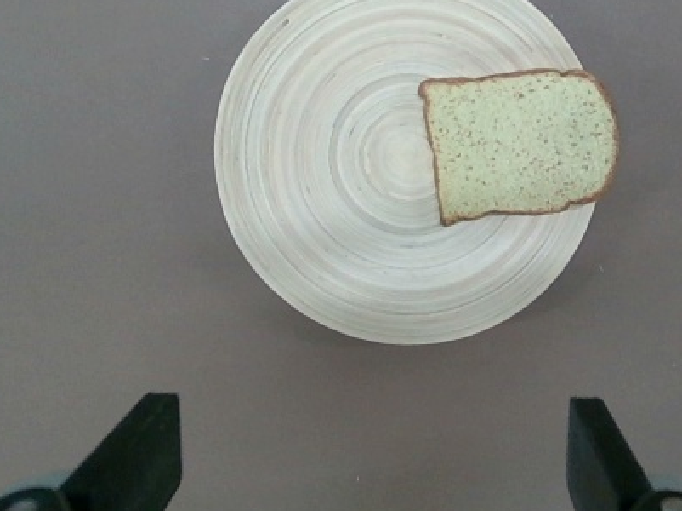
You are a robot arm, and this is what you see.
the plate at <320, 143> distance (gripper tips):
384 mm.
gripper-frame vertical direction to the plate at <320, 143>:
Up.
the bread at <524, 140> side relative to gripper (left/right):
Right.
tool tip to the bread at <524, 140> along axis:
343 mm.
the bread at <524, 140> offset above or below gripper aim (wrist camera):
48 mm up.
